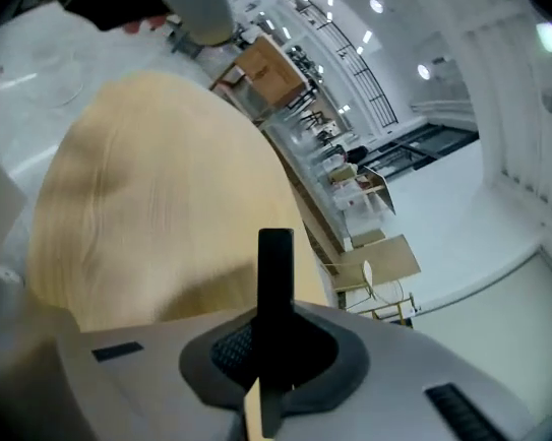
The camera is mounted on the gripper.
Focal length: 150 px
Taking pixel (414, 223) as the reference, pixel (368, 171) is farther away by 0.65 metres.
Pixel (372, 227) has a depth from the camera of 2.14 metres.
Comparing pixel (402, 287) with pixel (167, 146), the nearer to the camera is pixel (167, 146).
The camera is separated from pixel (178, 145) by 0.20 metres.
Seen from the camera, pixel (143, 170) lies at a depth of 0.15 metres.
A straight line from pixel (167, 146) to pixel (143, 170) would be 0.06 metres long.
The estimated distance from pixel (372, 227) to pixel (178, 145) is 2.56 metres.
